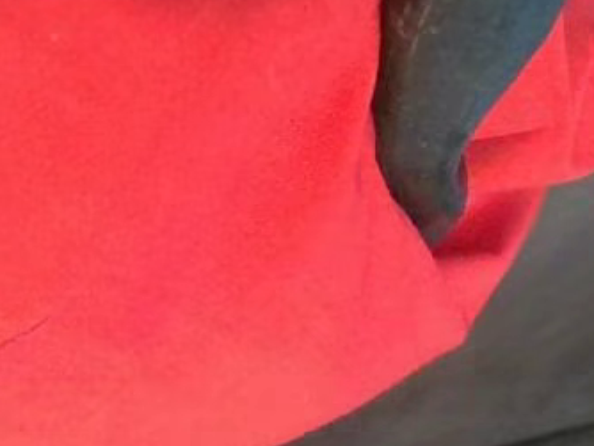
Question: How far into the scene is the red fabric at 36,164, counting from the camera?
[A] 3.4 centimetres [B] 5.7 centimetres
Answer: [B]

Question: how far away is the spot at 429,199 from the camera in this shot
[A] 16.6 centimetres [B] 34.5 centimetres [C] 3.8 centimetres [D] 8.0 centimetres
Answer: [D]

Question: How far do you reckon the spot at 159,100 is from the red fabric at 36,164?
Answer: 1.2 centimetres

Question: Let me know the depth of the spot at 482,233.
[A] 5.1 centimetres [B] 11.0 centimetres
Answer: [B]

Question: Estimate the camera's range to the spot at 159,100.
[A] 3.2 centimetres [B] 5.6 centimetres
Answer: [B]

